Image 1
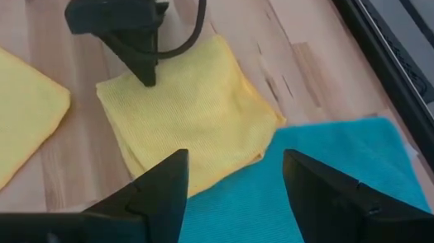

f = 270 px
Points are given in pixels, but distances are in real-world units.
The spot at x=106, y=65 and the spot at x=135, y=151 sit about 10.7 centimeters from each other.
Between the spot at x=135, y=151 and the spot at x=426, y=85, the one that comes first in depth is the spot at x=135, y=151.
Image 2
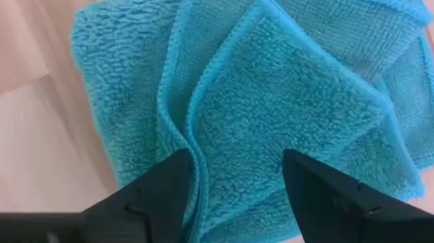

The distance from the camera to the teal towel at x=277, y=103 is 11.7 centimeters.
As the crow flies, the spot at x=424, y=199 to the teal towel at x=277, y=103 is 10.1 centimeters.
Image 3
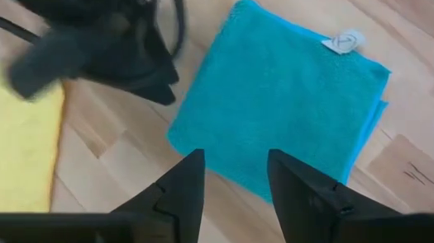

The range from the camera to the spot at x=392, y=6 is 25.2 centimeters.
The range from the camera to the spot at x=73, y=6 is 12.1 centimeters.
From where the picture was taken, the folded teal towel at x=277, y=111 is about 24.8 centimeters away.
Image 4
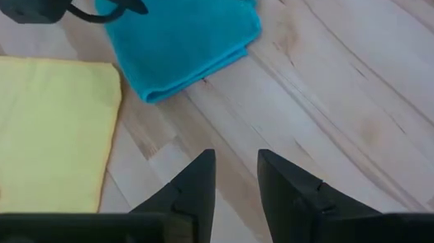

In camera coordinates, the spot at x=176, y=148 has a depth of 28.2 centimeters.
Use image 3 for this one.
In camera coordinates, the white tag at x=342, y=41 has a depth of 24.8 centimeters.
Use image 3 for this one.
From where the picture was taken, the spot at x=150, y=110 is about 27.3 centimeters away.
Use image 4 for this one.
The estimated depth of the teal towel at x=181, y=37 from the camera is 29.3 centimeters.
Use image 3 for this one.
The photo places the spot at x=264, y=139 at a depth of 24.6 centimeters.
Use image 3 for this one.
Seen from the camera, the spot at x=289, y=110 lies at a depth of 24.7 centimeters.
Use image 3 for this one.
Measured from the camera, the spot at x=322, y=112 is 24.3 centimeters away.
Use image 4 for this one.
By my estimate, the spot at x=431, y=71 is 23.7 centimeters from the camera.
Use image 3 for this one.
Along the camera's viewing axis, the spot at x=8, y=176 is 28.2 centimeters out.
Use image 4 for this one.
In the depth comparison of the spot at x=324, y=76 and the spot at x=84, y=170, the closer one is the spot at x=324, y=76.
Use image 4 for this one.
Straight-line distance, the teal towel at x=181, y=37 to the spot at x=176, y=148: 12.2 centimeters.
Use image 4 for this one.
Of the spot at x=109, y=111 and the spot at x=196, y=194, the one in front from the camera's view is the spot at x=196, y=194.
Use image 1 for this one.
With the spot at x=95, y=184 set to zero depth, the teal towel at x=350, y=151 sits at 5.0 centimeters.
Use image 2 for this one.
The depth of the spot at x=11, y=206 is 13.2 centimeters.
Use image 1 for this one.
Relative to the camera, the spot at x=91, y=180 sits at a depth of 25.5 centimeters.
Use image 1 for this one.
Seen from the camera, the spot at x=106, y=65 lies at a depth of 29.9 centimeters.
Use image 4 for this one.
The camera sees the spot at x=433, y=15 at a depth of 24.4 centimeters.
